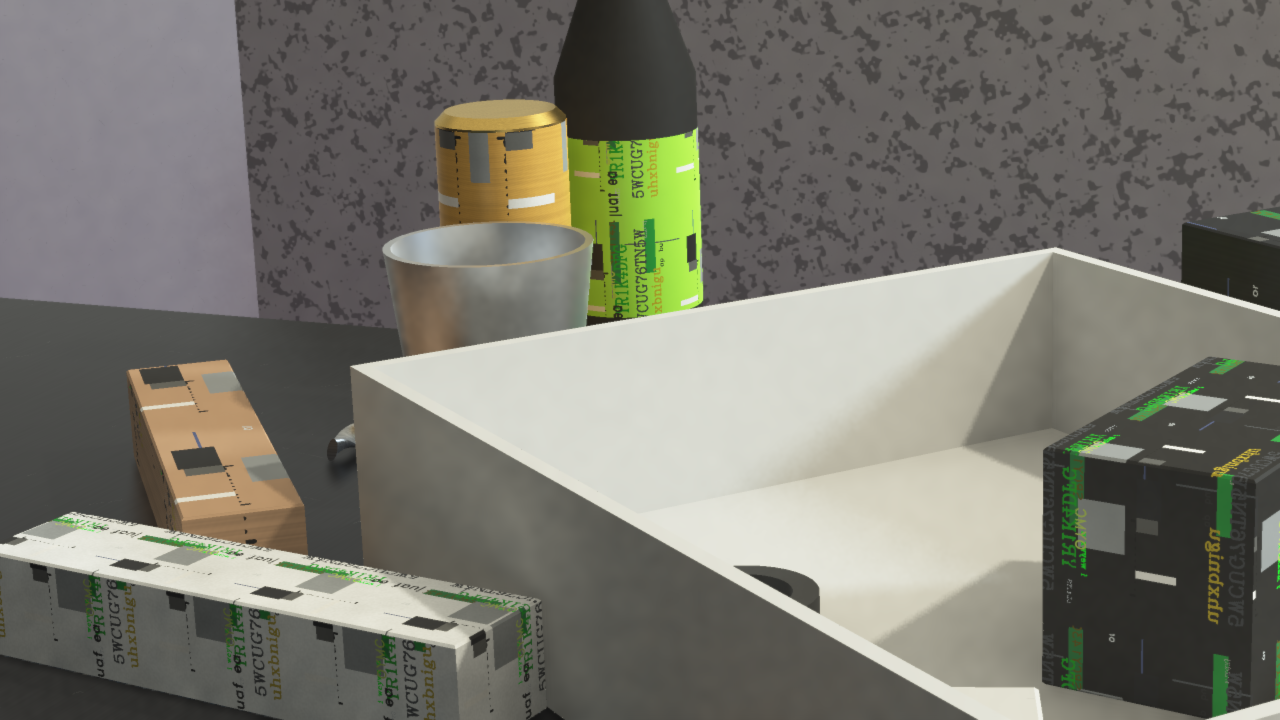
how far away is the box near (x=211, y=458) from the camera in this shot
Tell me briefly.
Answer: Maybe 919 millimetres.
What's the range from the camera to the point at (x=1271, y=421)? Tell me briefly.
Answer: Its depth is about 774 millimetres.
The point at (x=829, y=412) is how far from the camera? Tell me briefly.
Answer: About 979 millimetres from the camera.
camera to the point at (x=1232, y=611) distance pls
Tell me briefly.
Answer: 734 millimetres or so.
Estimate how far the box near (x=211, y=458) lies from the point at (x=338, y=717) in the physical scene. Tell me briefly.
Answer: roughly 178 millimetres
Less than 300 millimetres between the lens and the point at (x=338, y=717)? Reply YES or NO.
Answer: NO
